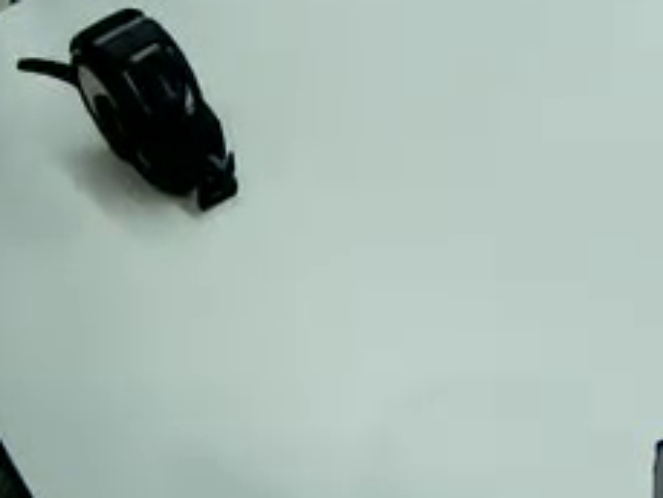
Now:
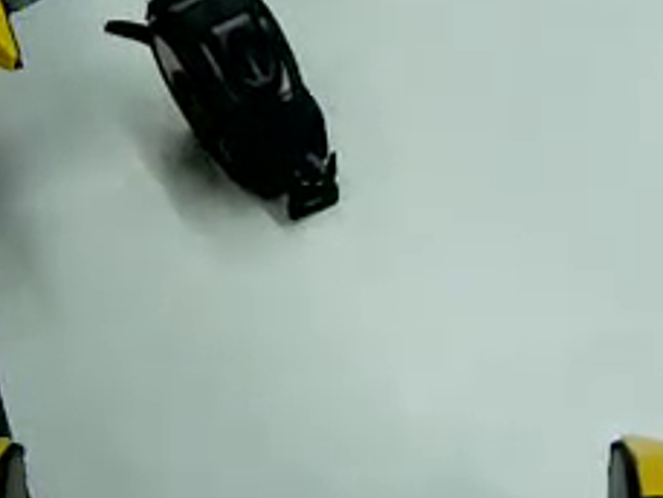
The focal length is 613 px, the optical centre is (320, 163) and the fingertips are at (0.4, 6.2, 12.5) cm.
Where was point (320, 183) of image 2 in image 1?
[222, 180]
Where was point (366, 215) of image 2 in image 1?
[270, 214]
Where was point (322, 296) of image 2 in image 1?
[236, 288]
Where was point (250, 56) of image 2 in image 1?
[162, 78]
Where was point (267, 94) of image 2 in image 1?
[175, 108]
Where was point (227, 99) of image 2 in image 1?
[143, 116]
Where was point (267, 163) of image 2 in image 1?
[181, 169]
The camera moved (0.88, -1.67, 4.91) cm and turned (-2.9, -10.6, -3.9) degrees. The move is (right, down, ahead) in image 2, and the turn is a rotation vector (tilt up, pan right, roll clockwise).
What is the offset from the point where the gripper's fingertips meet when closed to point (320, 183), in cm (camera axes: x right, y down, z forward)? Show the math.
Match in image 1: (222, 180)
Lens distortion: small
Without the rotation = (222, 180) rotated by (2.9, 10.6, 3.9) degrees = (336, 146)
Disparity in y = 146 - 183 = -37 px
Pixels from centre = 146 - 163 = -17 px
Depth = (focal length * move down - pixels from centre * move ahead) / disparity = (613 * (-1.67) - (-17) * 4.91) / (-37) = (-1023.71 - (-83.47)) / (-37) = -940.24 / (-37) = 25.4 cm
Right of the camera = (x - centre x) * depth / focal length = (320 - 320) * 25.4 / 613 = 0.0 cm
Down from the camera = (y - centre y) * depth / focal length = (183 - 163) * 25.4 / 613 = 0.8 cm
From the fingertips = (right, down, depth) - fingertips = (0.0, 0.8, 25.4) - (0.4, 6.2, 12.5) = (-0.4, -5.4, 12.9) cm
Between the fingers? no
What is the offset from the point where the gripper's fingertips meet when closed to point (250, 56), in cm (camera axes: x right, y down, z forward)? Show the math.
Match in image 1: (162, 78)
Lens distortion: too large to triangulate
Estimated depth ≈ 23.3 cm
Right of the camera = (x - centre x) * depth / focal length = (250 - 320) * 23.3 / 613 = -2.7 cm
Down from the camera = (y - centre y) * depth / focal length = (56 - 163) * 23.3 / 613 = -4.1 cm
From the fingertips = (right, down, depth) - fingertips = (-2.7, -4.1, 23.3) - (0.4, 6.2, 12.5) = (-3.1, -10.3, 10.8) cm
Between the fingers? no
